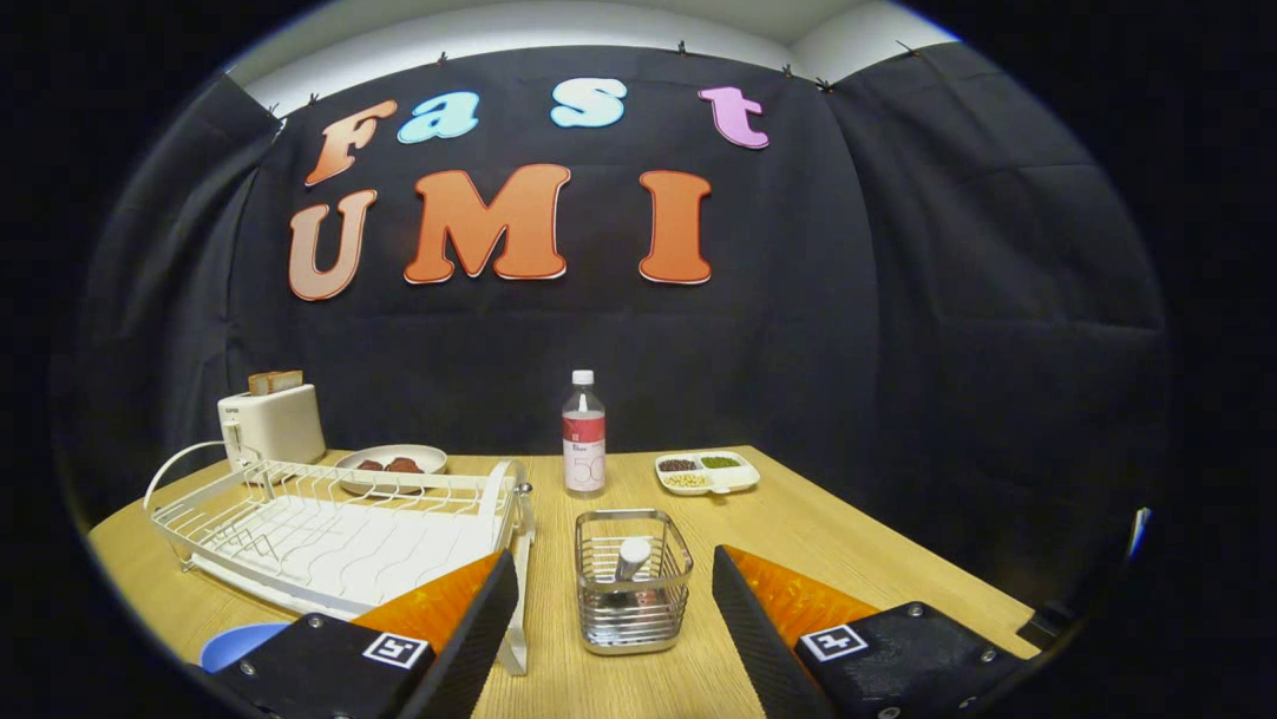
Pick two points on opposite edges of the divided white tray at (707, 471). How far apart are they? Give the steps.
Real size: about 15.0 cm
Edges: (656, 473), (758, 473)
Apparent size = 758 - 656 = 102 px
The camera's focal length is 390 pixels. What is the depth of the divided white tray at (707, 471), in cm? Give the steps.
Depth = focal length * real size / apparent size = 390 * 15.0 / 102 = 57.4 cm
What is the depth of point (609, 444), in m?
0.77
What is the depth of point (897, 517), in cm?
65.2
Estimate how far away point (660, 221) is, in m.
0.70
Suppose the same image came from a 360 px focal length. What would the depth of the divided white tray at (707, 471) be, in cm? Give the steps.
Depth = focal length * real size / apparent size = 360 * 15.0 / 102 = 52.9 cm
